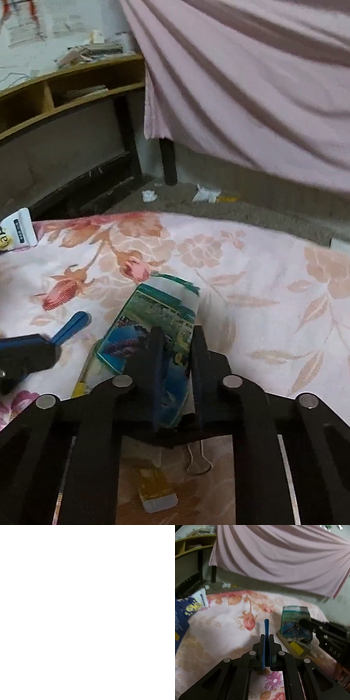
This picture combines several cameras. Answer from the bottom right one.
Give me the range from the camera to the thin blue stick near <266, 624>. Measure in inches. 5.1 inches.
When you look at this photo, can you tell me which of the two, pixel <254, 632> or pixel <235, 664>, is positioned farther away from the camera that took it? Pixel <254, 632>.
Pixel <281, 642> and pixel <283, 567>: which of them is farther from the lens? Pixel <283, 567>.
